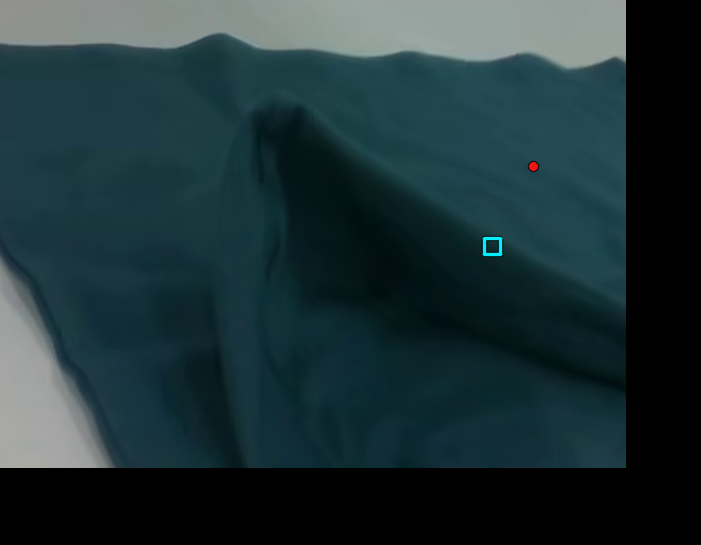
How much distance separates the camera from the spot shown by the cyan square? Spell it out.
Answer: three hundred thirty millimetres
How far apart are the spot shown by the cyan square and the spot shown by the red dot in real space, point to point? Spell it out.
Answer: two hundred six millimetres
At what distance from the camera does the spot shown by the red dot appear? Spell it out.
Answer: five hundred twenty-four millimetres
